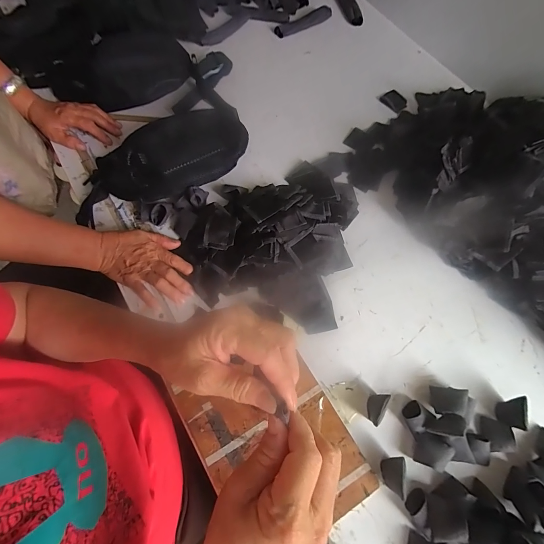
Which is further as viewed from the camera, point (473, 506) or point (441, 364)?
point (441, 364)

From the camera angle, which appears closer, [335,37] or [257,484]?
[257,484]

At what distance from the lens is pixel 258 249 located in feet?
1.48

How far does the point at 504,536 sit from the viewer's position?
35.3cm

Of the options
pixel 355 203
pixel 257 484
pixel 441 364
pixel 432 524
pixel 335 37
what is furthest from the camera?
pixel 335 37

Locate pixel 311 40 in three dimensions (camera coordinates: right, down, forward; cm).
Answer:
(9.4, -57.3, 75.4)

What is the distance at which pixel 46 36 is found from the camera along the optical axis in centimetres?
66.8

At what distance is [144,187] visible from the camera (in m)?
0.52

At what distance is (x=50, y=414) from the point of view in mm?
241

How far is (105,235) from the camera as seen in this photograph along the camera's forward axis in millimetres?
440

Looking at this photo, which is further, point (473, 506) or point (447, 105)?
point (447, 105)

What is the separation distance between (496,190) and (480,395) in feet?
1.00

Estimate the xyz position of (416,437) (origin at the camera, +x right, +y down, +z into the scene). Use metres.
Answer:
(0.192, 0.223, 0.413)

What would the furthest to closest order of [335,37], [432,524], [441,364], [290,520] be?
[335,37]
[441,364]
[432,524]
[290,520]

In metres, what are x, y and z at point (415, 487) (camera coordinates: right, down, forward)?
(0.182, 0.276, 0.392)

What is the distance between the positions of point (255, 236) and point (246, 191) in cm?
12.4

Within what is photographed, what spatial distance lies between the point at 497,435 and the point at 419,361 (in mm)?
128

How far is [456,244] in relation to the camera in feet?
1.70

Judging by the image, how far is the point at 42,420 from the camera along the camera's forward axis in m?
0.23

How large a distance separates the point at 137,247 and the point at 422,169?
0.52 meters

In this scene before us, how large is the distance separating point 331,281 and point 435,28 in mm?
1002

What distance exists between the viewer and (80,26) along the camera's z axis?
69.0 centimetres

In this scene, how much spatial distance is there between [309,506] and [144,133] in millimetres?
568
